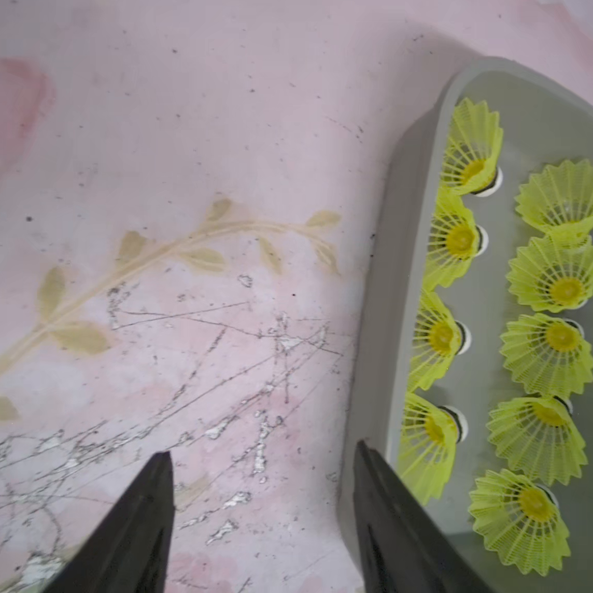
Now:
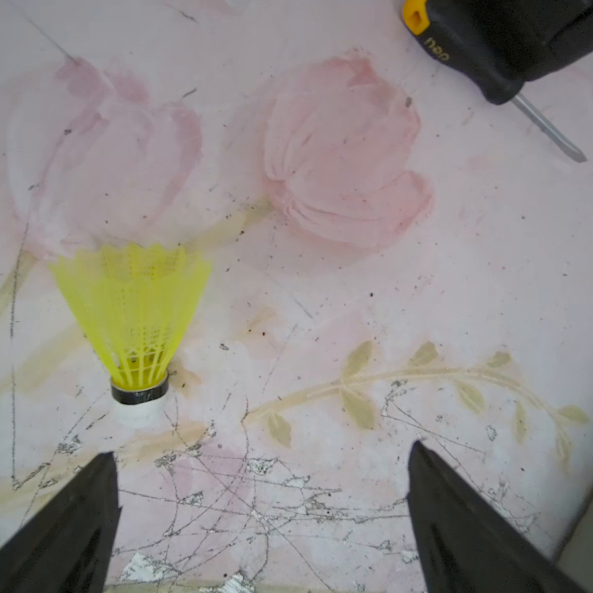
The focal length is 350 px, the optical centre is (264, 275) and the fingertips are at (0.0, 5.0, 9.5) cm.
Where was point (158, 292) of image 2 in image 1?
out of view
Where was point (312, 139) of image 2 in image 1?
out of view
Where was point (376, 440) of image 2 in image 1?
[120, 356]
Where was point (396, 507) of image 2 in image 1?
[177, 400]
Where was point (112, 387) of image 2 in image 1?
out of view
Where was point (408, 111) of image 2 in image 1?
out of view
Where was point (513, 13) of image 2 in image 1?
out of view
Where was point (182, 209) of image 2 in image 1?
out of view
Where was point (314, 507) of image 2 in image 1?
[85, 453]
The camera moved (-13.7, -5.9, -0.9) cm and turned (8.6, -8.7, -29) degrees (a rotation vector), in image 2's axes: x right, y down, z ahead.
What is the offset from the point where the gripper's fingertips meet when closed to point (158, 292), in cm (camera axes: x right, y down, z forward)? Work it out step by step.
Match in image 1: out of view, so can't triangulate
Depth ≈ 18.0 cm
Right of the camera = (x − centre x) × depth ÷ focal length = (158 − 264) × 18.0 ÷ 350 = -5.5 cm
Down from the camera = (y − centre y) × depth ÷ focal length = (292 − 275) × 18.0 ÷ 350 = 0.9 cm
Offset = (right, down, depth) − fingertips = (-5.5, 0.9, 18.0) − (0.0, 5.0, 9.5) = (-5.5, -4.1, 8.5) cm
Is that point where the fingertips would close? no
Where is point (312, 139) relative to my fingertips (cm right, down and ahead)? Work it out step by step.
Match in image 1: out of view, so can't triangulate
Depth ≈ 20.2 cm
Right of the camera ≈ 2.8 cm
Down from the camera ≈ -7.3 cm
Offset = (right, down, depth) − fingertips = (2.8, -7.3, 20.2) − (0.0, 5.0, 9.5) = (2.8, -12.3, 10.7) cm
Is that point where the fingertips would close? no
